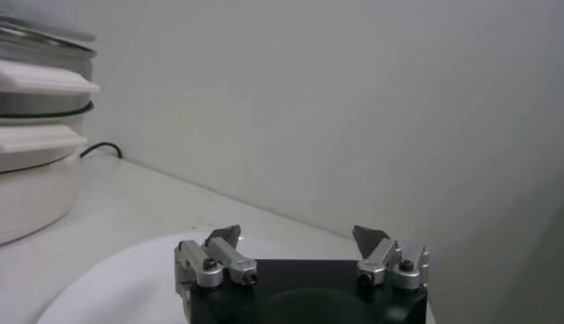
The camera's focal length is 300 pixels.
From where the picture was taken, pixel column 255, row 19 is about 53.2 centimetres away.
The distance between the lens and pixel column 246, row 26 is 53.9 centimetres.
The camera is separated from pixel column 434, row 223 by 52.8 centimetres.
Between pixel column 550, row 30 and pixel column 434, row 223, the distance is 33.9 centimetres.
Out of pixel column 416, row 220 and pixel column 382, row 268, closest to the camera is pixel column 382, row 268.
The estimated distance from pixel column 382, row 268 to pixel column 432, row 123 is 41.2 centimetres.
